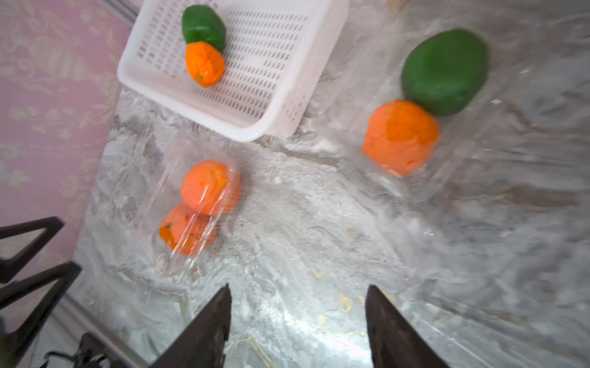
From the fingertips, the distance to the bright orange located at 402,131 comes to 16 cm.
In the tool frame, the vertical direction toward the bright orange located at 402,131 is up.
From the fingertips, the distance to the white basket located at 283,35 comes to 37 cm.
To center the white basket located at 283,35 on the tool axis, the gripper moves 2 cm left and 14 cm up.
